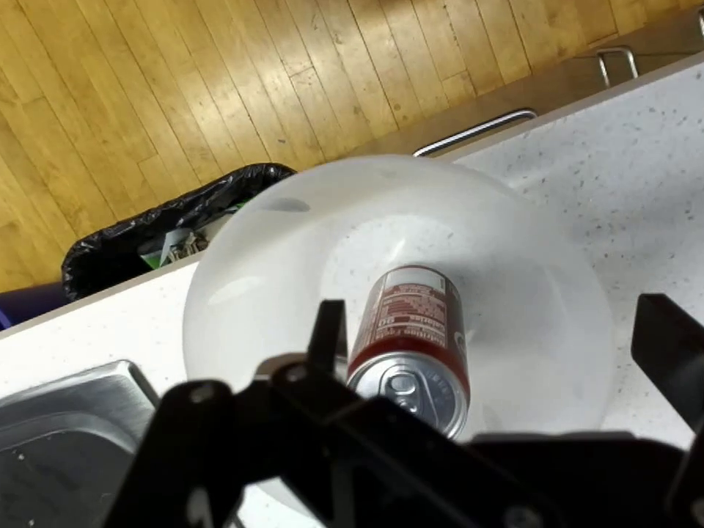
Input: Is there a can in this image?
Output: yes
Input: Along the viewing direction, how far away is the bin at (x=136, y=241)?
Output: I'd estimate 81.1 centimeters.
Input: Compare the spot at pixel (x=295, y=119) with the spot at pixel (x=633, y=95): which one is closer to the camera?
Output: The spot at pixel (x=633, y=95) is closest.
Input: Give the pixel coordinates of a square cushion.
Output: I don't see any square cushion in this image.
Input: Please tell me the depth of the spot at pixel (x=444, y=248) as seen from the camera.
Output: About 31.3 centimeters from the camera.
